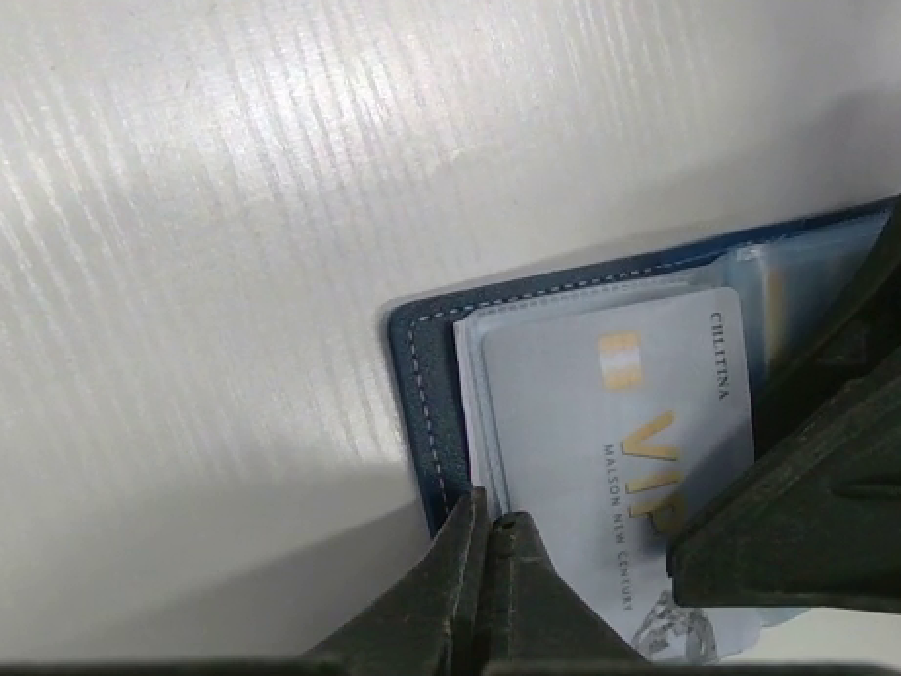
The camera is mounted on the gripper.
distance, fingertips to the pale grey-white VIP card seen at <634, 446> (centimeters):
3
